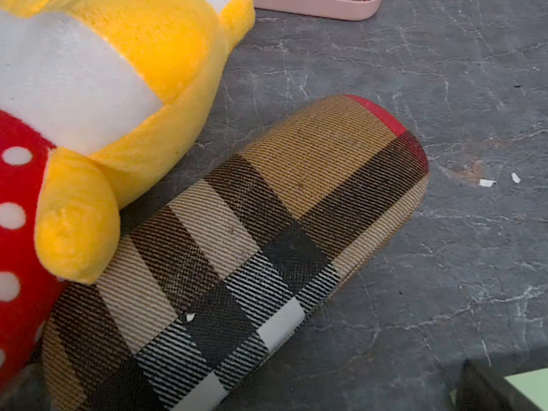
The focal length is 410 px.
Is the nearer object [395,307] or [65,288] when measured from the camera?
[65,288]

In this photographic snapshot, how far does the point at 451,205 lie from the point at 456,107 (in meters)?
0.06

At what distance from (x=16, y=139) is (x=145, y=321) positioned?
6.9cm

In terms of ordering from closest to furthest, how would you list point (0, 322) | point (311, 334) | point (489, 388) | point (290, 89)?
point (489, 388)
point (0, 322)
point (311, 334)
point (290, 89)

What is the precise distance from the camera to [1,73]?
13.2 cm

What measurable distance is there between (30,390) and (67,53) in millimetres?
91

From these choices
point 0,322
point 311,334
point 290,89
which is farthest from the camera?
point 290,89

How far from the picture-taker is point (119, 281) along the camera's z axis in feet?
0.43

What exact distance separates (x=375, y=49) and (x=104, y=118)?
17.2cm

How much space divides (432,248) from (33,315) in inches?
5.89

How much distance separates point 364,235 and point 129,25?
0.346 feet

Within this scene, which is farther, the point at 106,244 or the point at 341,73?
the point at 341,73

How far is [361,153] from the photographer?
16.2cm

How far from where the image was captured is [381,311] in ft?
0.54

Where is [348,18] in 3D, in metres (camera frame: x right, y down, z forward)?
(0.046, -0.111, 0.252)

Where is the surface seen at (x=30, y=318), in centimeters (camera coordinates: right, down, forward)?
(-7.2, 3.1, 12.0)

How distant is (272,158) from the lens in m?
0.16

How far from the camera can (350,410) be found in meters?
0.15

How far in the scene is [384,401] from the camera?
5.88 inches

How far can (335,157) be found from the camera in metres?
0.16

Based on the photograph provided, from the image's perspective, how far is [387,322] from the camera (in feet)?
0.54

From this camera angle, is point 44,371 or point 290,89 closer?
point 44,371

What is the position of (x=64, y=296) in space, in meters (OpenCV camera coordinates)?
(-0.068, 0.027, 0.131)
